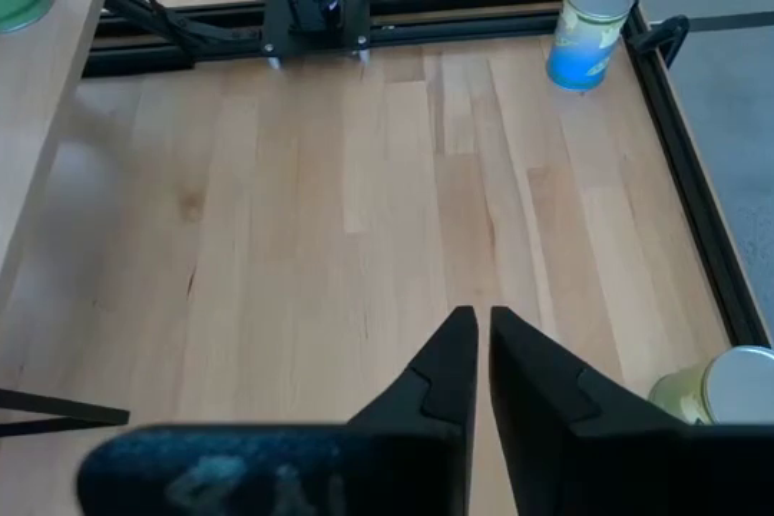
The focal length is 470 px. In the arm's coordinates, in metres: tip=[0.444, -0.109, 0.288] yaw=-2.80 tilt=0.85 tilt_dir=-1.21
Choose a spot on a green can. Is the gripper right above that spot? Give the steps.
Green can: at (746, 387)
Where the gripper would land: (461, 451)
Error right in the picture ≈ 0.181 m
Error up in the picture ≈ 0.028 m
Picture right, in the arm's axes = (cos(yaw), sin(yaw)) = (cos(-2.80), sin(-2.80)) = (-0.942, -0.335)
Picture up, in the arm's axes = (-sin(yaw), cos(yaw)) = (0.335, -0.942)
Move = error right · picture right + error up · picture up = 0.181 · (-0.942, -0.335) + 0.028 · (0.335, -0.942) = (-0.161, -0.087) m
Target = tip + move = (0.444, -0.109) + (-0.161, -0.087) = (0.283, -0.196) m
Length of the move = √((-0.161)² + (-0.087)²) = 0.183 m
Lined up (within 0.02 m)? 0.183 ≥ 0.02, so no
